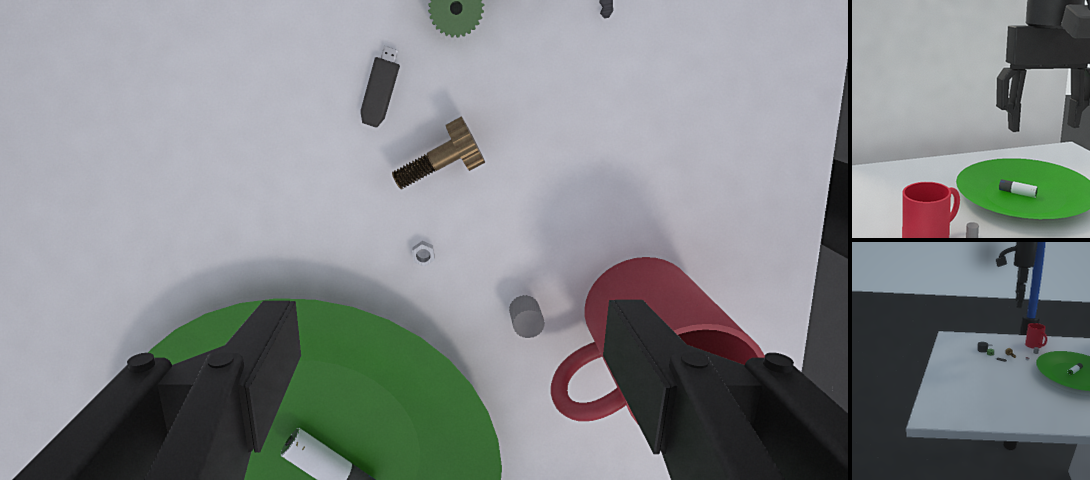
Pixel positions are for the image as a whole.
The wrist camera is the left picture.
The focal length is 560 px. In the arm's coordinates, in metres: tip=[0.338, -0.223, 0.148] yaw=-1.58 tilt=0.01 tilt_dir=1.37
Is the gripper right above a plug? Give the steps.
Plug: pixel (380, 87)
Spot straight below the gripper: (446, 163)
Error right in the picture ~ -0.036 m
Error up in the picture ~ 0.040 m
Picture right, in the arm's axes = (cos(yaw), sin(yaw)) = (cos(-1.58), sin(-1.58)) = (-0.009, -1.000)
Picture up, in the arm's axes = (-sin(yaw), cos(yaw)) = (1.000, -0.009)
Move = error right * picture right + error up * picture up = -0.036 * (-0.009, -1.000) + 0.040 * (1.000, -0.009) = (0.040, 0.036) m
Goal = tip + move = (0.338, -0.223) + (0.040, 0.036) = (0.378, -0.187) m
Distance to move = sqrt(0.040**2 + 0.036**2) = 0.054 m
Lined up (within 0.02 m)? 0.054 >= 0.02, so no
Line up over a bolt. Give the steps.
Bolt: pixel (443, 155)
Spot straight below the gripper: (446, 163)
Error right in the picture ~ -0.002 m
Error up in the picture ~ 0.004 m
Picture right, in the arm's axes = (cos(yaw), sin(yaw)) = (cos(-1.58), sin(-1.58)) = (-0.009, -1.000)
Picture up, in the arm's axes = (-sin(yaw), cos(yaw)) = (1.000, -0.009)
Move = error right * picture right + error up * picture up = -0.002 * (-0.009, -1.000) + 0.004 * (1.000, -0.009) = (0.004, 0.002) m
Goal = tip + move = (0.338, -0.223) + (0.004, 0.002) = (0.342, -0.221) m
Distance to move = sqrt(0.004**2 + 0.002**2) = 0.004 m
Lined up to begin with (within 0.02 m)? 0.004 < 0.02, so yes
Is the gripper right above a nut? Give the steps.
Nut: pixel (423, 260)
Spot straight below the gripper: (446, 163)
Error right in the picture ~ -0.014 m
Error up in the picture ~ -0.064 m
Picture right, in the arm's axes = (cos(yaw), sin(yaw)) = (cos(-1.58), sin(-1.58)) = (-0.009, -1.000)
Picture up, in the arm's axes = (-sin(yaw), cos(yaw)) = (1.000, -0.009)
Move = error right * picture right + error up * picture up = -0.014 * (-0.009, -1.000) + (-0.064) * (1.000, -0.009) = (-0.064, 0.015) m
Goal = tip + move = (0.338, -0.223) + (-0.064, 0.015) = (0.274, -0.208) m
Distance to move = sqrt((-0.064)**2 + 0.015**2) = 0.066 m
Lined up (within 0.02 m)? 0.066 >= 0.02, so no
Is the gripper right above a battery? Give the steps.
Battery: pixel (319, 459)
Spot straight below the gripper: (446, 163)
Error right in the picture ~ -0.086 m
Error up in the picture ~ -0.202 m
Picture right, in the arm's axes = (cos(yaw), sin(yaw)) = (cos(-1.58), sin(-1.58)) = (-0.009, -1.000)
Picture up, in the arm's axes = (-sin(yaw), cos(yaw)) = (1.000, -0.009)
Move = error right * picture right + error up * picture up = -0.086 * (-0.009, -1.000) + (-0.202) * (1.000, -0.009) = (-0.201, 0.088) m
Goal = tip + move = (0.338, -0.223) + (-0.201, 0.088) = (0.137, -0.135) m
Distance to move = sqrt((-0.201)**2 + 0.088**2) = 0.219 m
Lined up (within 0.02 m)? 0.219 >= 0.02, so no
